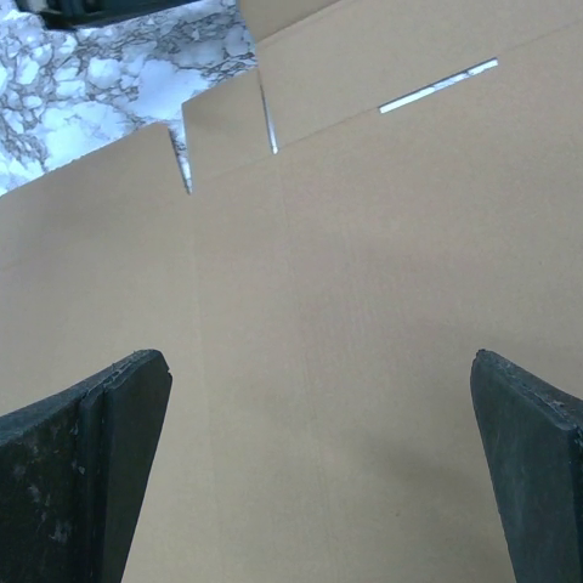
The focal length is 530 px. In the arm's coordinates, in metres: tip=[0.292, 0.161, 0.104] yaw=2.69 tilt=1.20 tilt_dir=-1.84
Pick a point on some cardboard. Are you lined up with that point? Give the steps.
Cardboard: pixel (577, 218)
Going straight down, the gripper lands at: (413, 392)
Error right in the image ~ 0.074 m
Error up in the image ~ 0.066 m
Image right, in the arm's axes = (cos(yaw), sin(yaw)) = (cos(2.69), sin(2.69)) = (-0.900, 0.436)
Image up, in the arm's axes = (-sin(yaw), cos(yaw)) = (-0.436, -0.900)
Move = error right * image right + error up * image up = 0.074 * (-0.900, 0.436) + 0.066 * (-0.436, -0.900) = (-0.095, -0.027) m
Target = tip + move = (0.292, 0.161) + (-0.095, -0.027) = (0.197, 0.134) m
Length of the move = sqrt((-0.095)**2 + (-0.027)**2) = 0.099 m
Lined up (within 0.02 m)? 0.099 >= 0.02, so no
